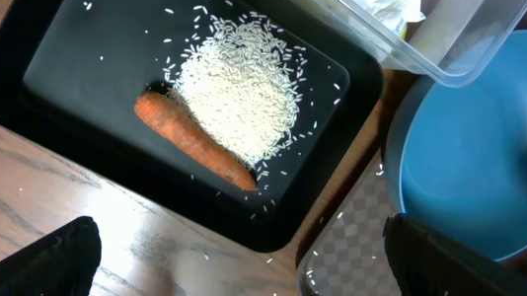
Operator: Horizontal alignment with the orange carrot stick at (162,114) requires moving which way, left or right?
Robot: Left.
Operator: Horizontal alignment with the large dark brown serving tray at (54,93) requires moving which way, left or right?
Robot: Left.
Operator: After going 35 centimeters forward, am I still short of the large dark brown serving tray?
Robot: No.
Operator: Given the gripper's current pointing direction, how far ahead of the fingertips is the orange carrot stick?
Robot: About 15.7 centimeters.
